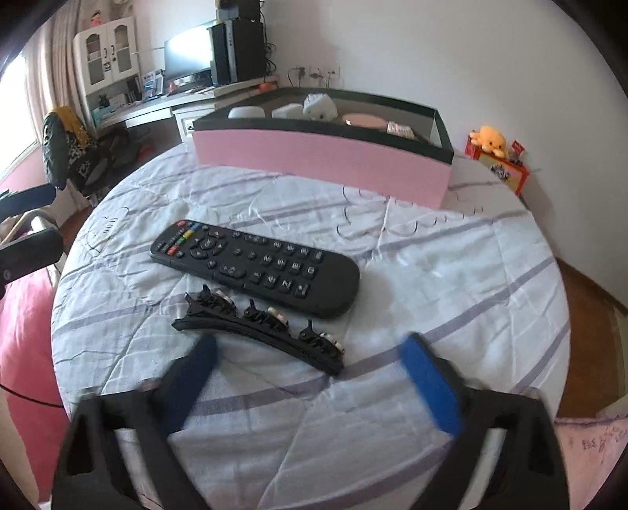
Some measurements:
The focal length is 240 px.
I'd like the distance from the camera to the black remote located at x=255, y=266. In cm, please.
Around 13.4 cm.
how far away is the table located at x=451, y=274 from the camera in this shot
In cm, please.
The camera is 14.1 cm from the table located at x=451, y=274.
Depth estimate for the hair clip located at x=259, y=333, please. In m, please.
Approximately 0.112 m.
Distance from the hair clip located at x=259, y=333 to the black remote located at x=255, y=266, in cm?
About 4.0 cm.
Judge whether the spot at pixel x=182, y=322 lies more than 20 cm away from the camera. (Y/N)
N.
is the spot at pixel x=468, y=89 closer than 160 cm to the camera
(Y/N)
Y.
